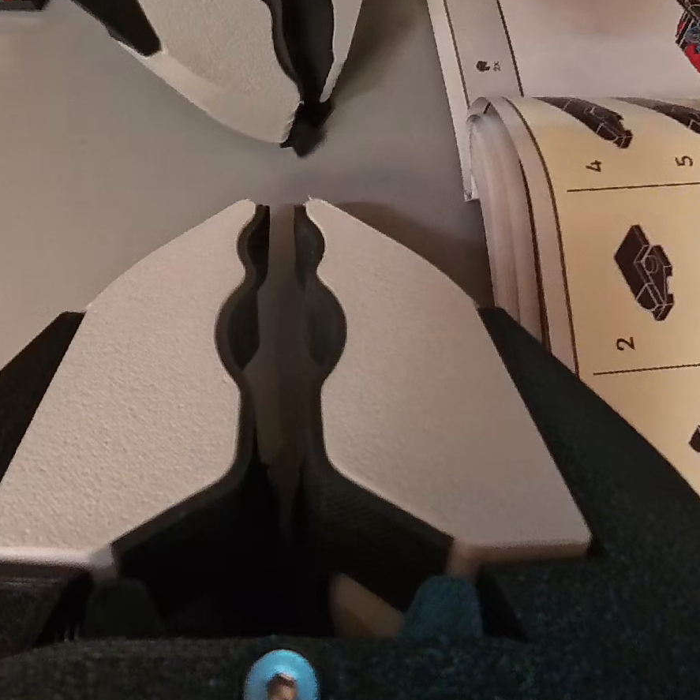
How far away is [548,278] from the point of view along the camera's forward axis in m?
0.138

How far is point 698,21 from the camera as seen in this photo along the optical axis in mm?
193

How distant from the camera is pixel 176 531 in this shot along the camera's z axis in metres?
0.069

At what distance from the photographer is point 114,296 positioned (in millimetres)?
96

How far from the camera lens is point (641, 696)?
61 millimetres

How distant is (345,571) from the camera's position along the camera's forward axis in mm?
82

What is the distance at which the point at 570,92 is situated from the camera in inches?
7.06
